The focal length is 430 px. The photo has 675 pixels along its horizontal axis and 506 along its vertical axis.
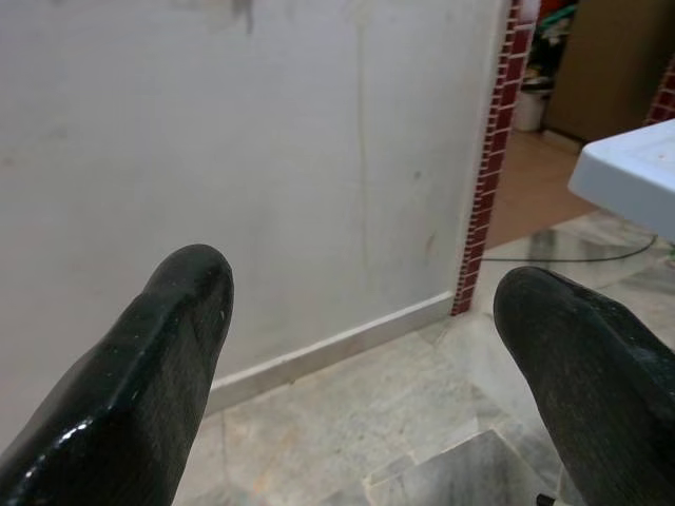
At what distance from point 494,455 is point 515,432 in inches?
3.17

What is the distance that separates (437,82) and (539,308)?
85.7 cm

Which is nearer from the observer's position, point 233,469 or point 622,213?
point 622,213

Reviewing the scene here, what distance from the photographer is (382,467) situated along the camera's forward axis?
91.4 centimetres

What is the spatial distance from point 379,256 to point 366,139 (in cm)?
29.5

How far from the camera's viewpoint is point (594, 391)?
69mm

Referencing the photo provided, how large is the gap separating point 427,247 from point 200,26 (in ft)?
2.30

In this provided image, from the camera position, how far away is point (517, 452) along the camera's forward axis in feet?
3.06

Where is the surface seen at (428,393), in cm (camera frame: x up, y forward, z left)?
(-34.5, 105.2, -21.2)

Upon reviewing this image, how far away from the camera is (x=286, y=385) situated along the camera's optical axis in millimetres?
1087

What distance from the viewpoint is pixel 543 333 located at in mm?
84

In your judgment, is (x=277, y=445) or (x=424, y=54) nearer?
(x=424, y=54)

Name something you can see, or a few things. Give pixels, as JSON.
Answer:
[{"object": "grey wall", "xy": [263, 157]}]

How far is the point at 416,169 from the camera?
93.2 cm

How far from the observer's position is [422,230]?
104.1cm

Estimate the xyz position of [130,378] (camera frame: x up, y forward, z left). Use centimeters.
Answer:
(-1.7, 5.9, 2.9)

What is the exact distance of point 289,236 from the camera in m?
0.88

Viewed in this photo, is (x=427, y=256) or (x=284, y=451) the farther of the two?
(x=427, y=256)
